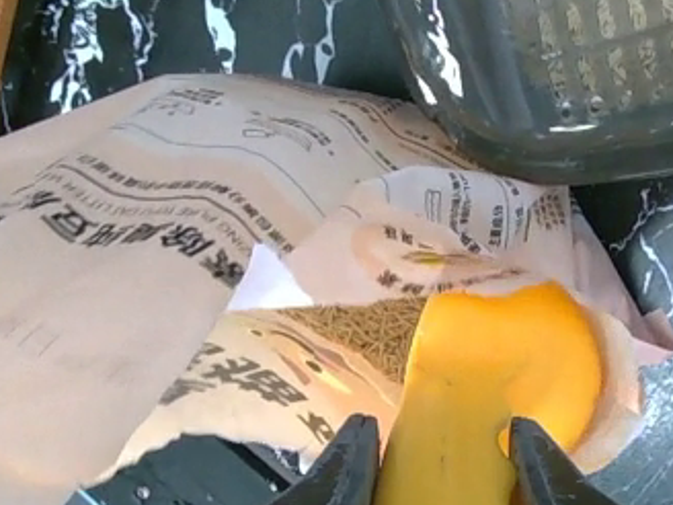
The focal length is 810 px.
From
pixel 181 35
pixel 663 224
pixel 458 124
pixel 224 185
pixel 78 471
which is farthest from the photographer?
pixel 181 35

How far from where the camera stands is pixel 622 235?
0.344 metres

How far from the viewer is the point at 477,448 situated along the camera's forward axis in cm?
12.6

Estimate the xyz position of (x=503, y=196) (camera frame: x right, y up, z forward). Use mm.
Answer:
(55, 18, 261)

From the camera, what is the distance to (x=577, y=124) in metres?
0.262

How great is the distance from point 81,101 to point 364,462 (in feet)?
1.402

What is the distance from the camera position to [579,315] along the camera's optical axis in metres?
0.190

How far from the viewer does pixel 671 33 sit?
24.3cm

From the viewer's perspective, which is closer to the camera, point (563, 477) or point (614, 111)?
point (563, 477)

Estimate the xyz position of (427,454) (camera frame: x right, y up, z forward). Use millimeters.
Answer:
(14, -32, 125)

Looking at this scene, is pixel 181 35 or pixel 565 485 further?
pixel 181 35

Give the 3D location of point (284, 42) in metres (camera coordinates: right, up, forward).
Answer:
(-0.024, 0.103, 0.417)

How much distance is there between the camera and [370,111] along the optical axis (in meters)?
0.307

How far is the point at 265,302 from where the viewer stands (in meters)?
0.189

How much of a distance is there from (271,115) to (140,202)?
6.6 cm

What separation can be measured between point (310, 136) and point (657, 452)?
22.3cm

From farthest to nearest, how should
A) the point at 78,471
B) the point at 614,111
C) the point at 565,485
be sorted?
1. the point at 614,111
2. the point at 78,471
3. the point at 565,485

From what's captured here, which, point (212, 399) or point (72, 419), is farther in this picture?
point (212, 399)

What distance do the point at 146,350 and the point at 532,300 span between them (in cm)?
8.9

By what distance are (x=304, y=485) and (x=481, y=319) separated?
0.287 ft

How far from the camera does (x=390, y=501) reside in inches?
4.37

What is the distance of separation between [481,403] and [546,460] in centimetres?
3.5

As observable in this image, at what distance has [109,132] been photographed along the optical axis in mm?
257
